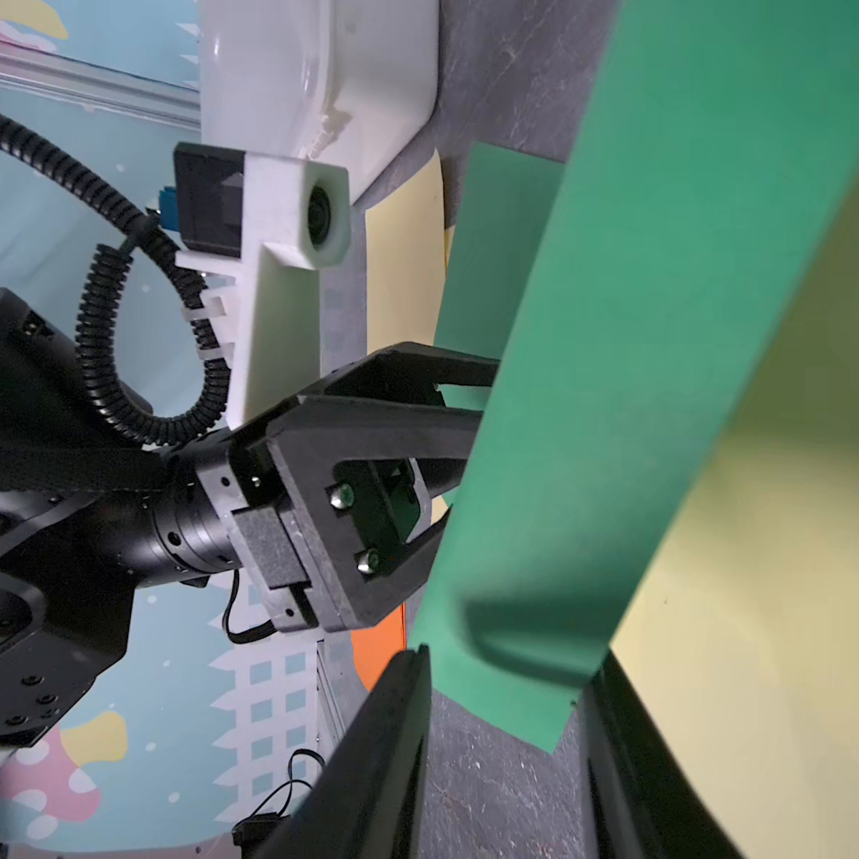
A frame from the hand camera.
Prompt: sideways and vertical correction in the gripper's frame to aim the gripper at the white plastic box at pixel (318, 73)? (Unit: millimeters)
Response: Left 103 mm, then up 128 mm

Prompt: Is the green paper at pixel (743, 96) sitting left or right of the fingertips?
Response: Right

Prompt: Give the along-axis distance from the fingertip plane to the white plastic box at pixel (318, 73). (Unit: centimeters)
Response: 25.9 cm

